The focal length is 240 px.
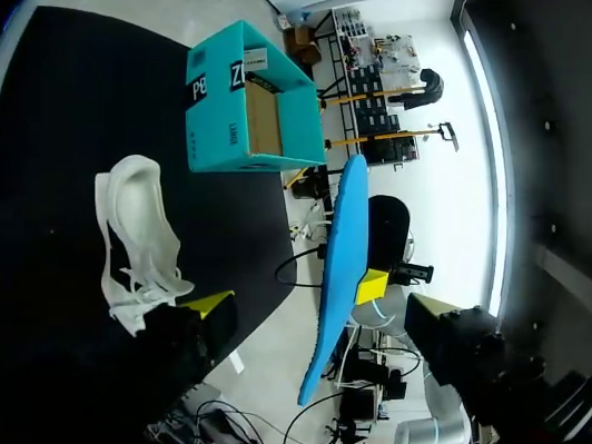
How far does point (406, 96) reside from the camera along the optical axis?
6.783 ft

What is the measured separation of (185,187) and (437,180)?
304.3cm

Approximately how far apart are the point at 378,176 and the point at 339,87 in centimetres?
133.5

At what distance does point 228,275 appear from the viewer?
0.513 m

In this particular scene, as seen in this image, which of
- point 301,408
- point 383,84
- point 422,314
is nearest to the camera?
point 422,314

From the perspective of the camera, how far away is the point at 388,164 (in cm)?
257.8

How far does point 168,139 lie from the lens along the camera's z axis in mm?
378

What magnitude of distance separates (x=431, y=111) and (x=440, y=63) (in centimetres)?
83.0

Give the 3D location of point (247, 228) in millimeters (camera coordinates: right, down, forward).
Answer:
(-125, 17, 597)

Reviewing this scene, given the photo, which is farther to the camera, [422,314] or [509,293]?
[509,293]

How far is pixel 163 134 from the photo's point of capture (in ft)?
1.198

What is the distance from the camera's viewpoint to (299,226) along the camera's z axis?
8.638ft

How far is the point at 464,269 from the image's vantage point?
2636 millimetres

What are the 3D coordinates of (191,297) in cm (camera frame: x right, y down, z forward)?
(-20.5, 14.7, 40.9)

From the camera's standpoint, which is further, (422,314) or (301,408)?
(301,408)

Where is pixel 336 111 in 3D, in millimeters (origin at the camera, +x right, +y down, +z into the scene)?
(543, -1539, 2986)

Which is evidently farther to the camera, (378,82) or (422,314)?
(378,82)

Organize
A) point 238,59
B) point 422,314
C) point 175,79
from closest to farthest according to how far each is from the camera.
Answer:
point 422,314, point 238,59, point 175,79

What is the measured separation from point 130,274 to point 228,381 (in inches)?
61.67

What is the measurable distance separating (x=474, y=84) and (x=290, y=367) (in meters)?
4.309

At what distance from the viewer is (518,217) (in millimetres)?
2025

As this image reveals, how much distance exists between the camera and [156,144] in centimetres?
35.3

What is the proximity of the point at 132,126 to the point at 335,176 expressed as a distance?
10.181ft
